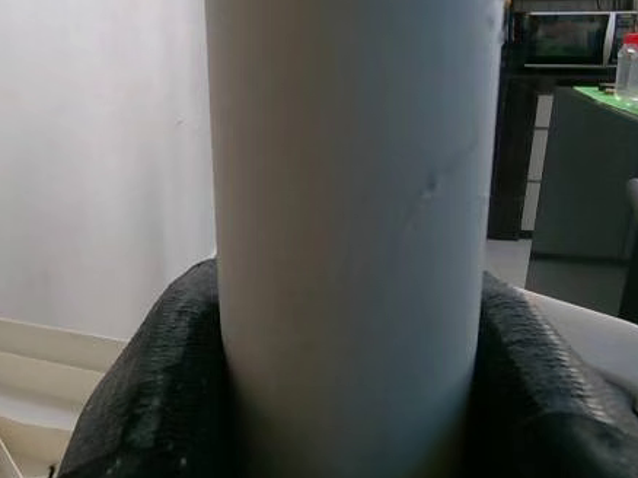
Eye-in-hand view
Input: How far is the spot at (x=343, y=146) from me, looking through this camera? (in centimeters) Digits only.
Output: 5.6
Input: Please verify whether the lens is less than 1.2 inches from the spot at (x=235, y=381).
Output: no
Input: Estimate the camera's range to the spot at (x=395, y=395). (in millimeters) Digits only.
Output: 63
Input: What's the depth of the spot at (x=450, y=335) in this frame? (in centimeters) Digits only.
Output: 6.4
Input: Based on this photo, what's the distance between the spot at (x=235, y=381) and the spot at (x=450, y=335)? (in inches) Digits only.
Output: 1.0
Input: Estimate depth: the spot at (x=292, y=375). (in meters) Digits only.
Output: 0.063
